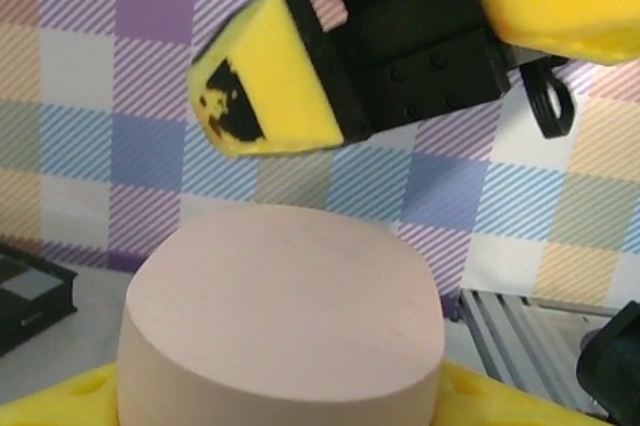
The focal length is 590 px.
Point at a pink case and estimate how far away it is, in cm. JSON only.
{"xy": [281, 359], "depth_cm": 5.8}
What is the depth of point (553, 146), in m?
0.66
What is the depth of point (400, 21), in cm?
19.8
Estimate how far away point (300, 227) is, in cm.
9.0
